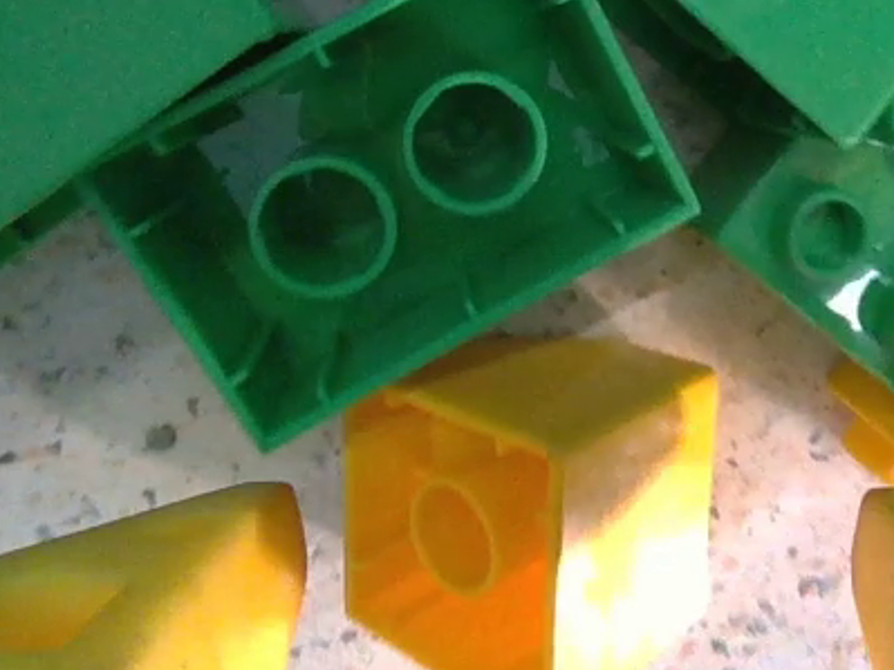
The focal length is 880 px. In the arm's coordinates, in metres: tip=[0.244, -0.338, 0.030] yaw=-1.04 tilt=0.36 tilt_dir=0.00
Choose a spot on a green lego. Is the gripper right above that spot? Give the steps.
Green lego: pixel (348, 209)
Going straight down, the gripper lands at: (576, 534)
Offset right in the image ≈ -0.022 m
Offset up in the image ≈ 0.035 m
Image right, in the arm's axes = (cos(yaw), sin(yaw)) = (cos(-1.04), sin(-1.04)) = (0.506, -0.862)
Image up, in the arm's axes = (-sin(yaw), cos(yaw)) = (0.862, 0.506)
Move = offset right * image right + offset up * image up = -0.022 * (0.506, -0.862) + 0.035 * (0.862, 0.506) = (0.019, 0.037) m
Goal = tip + move = (0.244, -0.338) + (0.019, 0.037) = (0.263, -0.301) m
Length of the move = sqrt(0.019^2 + 0.037^2) = 0.042 m
Lined up (within 0.02 m)? 0.042 >= 0.02, so no
